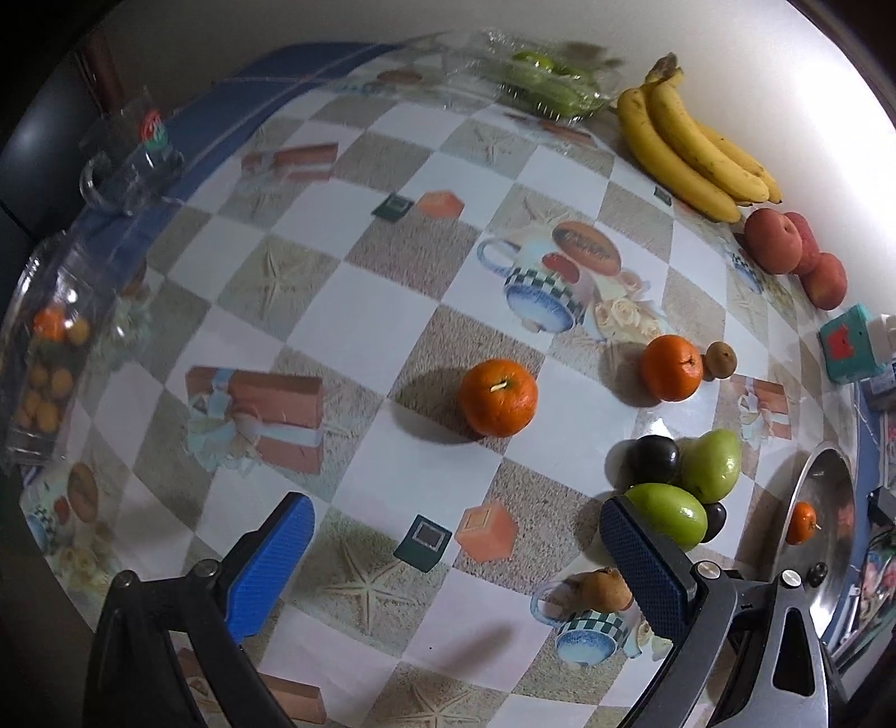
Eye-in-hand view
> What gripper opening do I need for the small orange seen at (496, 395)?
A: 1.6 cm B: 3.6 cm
B
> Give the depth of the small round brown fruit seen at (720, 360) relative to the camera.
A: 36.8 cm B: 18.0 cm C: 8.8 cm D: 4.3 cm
B
